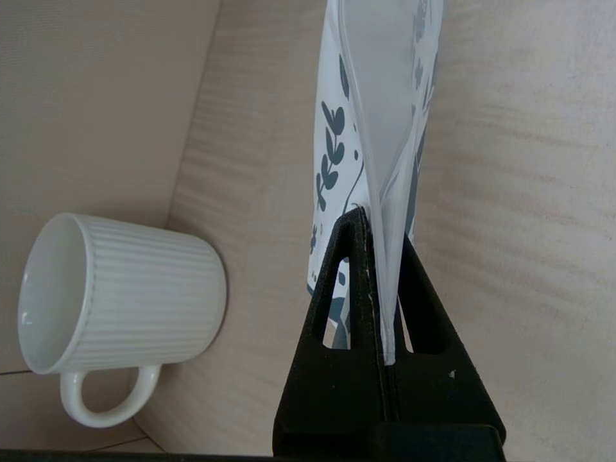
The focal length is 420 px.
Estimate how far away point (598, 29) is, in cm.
18.2
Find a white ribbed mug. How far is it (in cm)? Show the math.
Pixel: (122, 294)
Endpoints: (98, 427), (136, 225)
Size in pixels = √((136 − 98)² + (427 − 225)²) = 206 px
Physical size ≈ 12.6 cm
Distance from the camera = focal length × physical size ÷ size in pixels = 420 × 12.6 ÷ 206 = 25.7 cm
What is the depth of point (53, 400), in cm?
30.8
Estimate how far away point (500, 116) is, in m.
0.199
